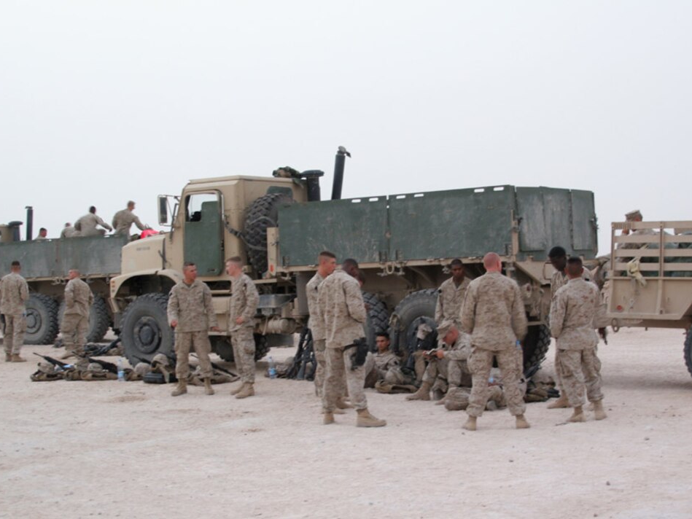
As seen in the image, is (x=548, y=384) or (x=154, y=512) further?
(x=548, y=384)

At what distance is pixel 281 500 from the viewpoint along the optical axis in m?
6.40

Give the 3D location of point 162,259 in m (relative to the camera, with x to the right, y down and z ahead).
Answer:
(-2.84, -0.01, 15.50)

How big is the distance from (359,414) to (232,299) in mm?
3189

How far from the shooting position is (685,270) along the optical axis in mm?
11169

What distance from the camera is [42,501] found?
21.7ft

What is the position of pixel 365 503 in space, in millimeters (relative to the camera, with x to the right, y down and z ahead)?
(122, 1516, 6222)

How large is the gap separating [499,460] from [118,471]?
9.35 feet

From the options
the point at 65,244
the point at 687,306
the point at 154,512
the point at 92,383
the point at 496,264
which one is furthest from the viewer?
the point at 65,244

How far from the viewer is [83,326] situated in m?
16.4

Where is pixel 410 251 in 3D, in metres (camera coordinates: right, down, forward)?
(0.80, -0.10, 12.53)

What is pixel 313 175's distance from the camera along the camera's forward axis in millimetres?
15238

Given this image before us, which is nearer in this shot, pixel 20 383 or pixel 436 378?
pixel 436 378

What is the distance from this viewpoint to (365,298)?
511 inches

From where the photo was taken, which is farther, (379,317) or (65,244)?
(65,244)

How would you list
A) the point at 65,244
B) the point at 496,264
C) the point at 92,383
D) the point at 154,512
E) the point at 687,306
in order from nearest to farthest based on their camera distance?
the point at 154,512
the point at 496,264
the point at 687,306
the point at 92,383
the point at 65,244

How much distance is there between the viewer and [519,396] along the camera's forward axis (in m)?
8.90

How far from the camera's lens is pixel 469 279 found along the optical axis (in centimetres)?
1166

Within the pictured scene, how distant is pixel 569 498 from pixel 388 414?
4127 mm

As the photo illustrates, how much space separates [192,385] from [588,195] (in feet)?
19.1

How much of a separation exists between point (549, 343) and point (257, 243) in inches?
172

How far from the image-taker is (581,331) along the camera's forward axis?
361 inches

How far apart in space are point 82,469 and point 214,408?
3.35 m
